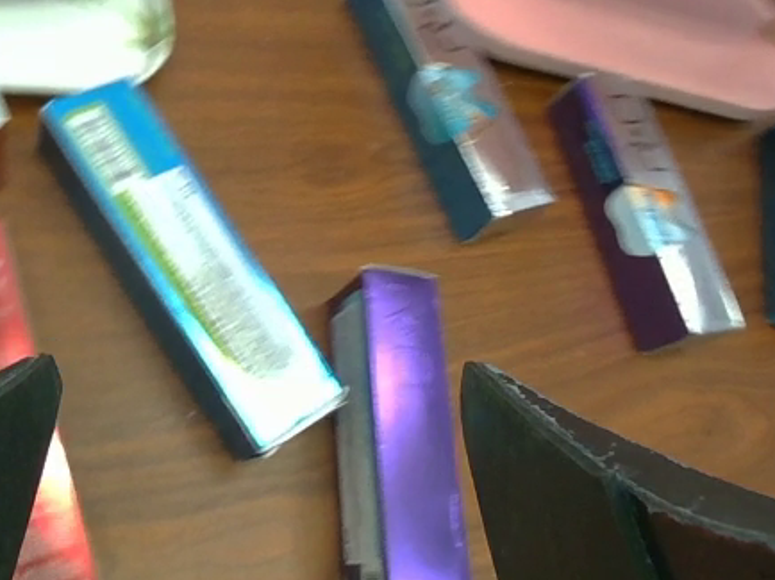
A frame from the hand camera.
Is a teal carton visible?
Yes.
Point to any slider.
Not in view.
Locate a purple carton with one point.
(400, 488)
